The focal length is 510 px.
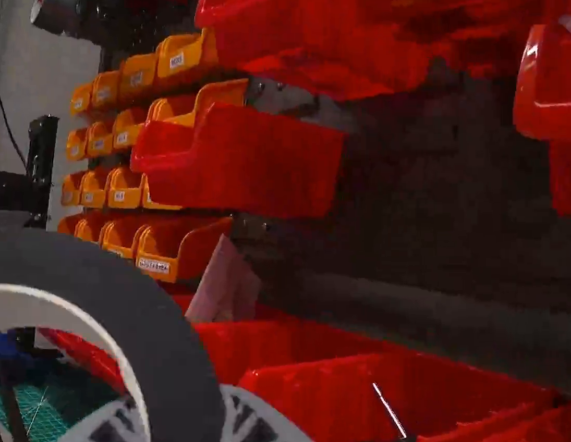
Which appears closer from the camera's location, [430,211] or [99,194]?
[430,211]

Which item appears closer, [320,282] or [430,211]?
[430,211]

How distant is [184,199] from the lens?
400 mm

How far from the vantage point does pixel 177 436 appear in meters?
0.095

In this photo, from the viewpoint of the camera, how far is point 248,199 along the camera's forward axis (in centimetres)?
39.8

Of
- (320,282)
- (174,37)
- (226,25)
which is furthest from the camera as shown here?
(174,37)

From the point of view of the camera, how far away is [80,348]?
16.20 inches

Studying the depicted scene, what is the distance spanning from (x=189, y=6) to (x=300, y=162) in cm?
40.6

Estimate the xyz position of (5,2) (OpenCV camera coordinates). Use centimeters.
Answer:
(-126.8, -104.9, 216.0)

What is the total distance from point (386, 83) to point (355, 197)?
0.104m

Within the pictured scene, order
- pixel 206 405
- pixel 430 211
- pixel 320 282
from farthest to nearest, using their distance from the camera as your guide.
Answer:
1. pixel 320 282
2. pixel 430 211
3. pixel 206 405

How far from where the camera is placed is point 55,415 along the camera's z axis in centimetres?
50.5

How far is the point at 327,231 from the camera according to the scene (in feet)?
1.564

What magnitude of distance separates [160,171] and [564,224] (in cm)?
28.1

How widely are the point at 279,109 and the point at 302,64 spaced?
18.0 cm

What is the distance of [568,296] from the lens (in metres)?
0.327

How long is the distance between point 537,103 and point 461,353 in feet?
0.764

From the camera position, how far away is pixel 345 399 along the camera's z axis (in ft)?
0.979

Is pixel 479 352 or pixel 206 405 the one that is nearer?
pixel 206 405

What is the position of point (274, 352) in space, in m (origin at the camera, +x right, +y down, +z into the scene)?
(-0.005, 0.102, 0.398)

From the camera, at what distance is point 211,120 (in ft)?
1.187

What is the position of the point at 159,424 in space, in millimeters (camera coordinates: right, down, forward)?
(-24, 40, 96)

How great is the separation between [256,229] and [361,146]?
0.495 ft
